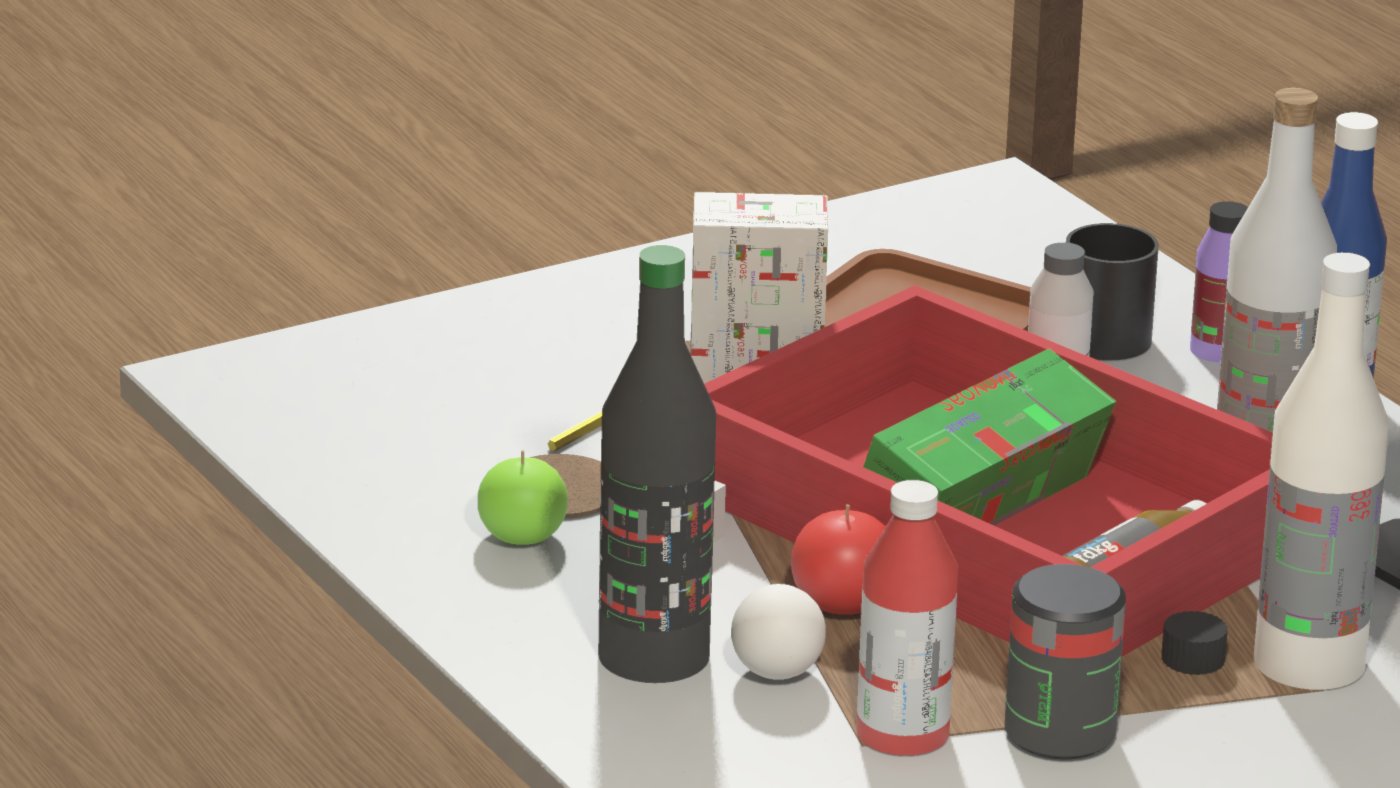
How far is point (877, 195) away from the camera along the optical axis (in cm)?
394.8

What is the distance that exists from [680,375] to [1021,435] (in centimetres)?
34.7

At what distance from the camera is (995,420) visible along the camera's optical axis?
11.198 feet

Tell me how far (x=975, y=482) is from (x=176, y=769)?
1.17 metres

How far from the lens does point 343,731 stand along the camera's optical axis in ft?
14.33

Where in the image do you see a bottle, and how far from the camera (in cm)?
(1275,272), 341.5 cm

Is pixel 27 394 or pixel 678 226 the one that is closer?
pixel 27 394

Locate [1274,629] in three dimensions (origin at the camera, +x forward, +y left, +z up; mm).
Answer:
(3247, -387, -159)

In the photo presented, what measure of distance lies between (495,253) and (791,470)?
1.91 m

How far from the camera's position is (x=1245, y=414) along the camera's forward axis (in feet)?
11.39

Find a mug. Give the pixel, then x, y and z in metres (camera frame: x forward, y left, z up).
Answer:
[1119, 287], at (3.658, -0.318, 0.081)

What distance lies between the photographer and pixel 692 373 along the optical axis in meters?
3.17

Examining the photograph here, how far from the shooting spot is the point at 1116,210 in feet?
17.73

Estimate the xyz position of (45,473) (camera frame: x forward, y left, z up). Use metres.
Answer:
(4.794, 0.651, -0.079)

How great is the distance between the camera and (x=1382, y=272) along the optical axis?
3.57 metres

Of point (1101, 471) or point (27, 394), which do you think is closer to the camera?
point (1101, 471)

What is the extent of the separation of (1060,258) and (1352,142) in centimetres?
23.6

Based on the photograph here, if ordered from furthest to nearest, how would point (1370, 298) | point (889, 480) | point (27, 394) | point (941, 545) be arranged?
1. point (27, 394)
2. point (1370, 298)
3. point (889, 480)
4. point (941, 545)

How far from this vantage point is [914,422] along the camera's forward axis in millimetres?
3389
